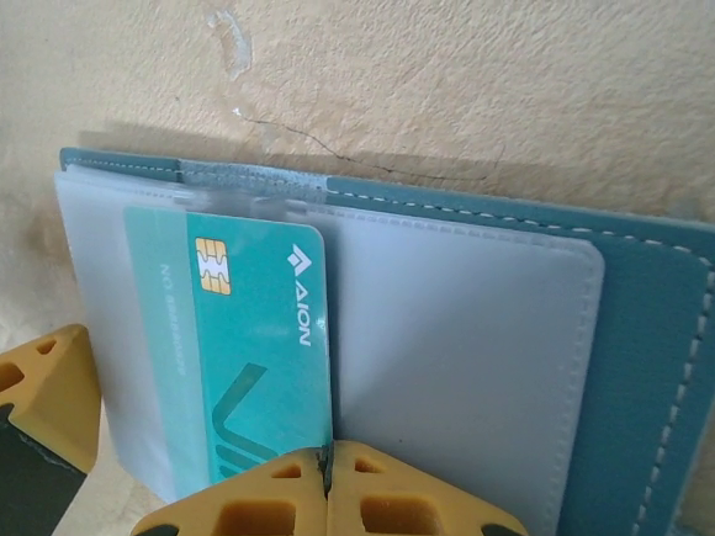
In the gripper's own frame, what's the up/down move from the current aim to the teal card near <245, 334> in cm? No need to be exact.

Up by 2 cm

Find the left/right offset of the holder near <651, 371> relative to the tips of the gripper. Report lengths in cm. No need to be exact.

Right by 4 cm

Guess how far the holder near <651, 371> is from the lens. Report lengths in cm. No need to be exact.

6 cm

How much do I need to move up or down, in my own frame, to center the gripper on the holder near <651, 371> in cm? No need to be exact.

Up by 4 cm

does the gripper need to shift left to line up with the teal card near <245, 334>
Reply YES or NO.

YES

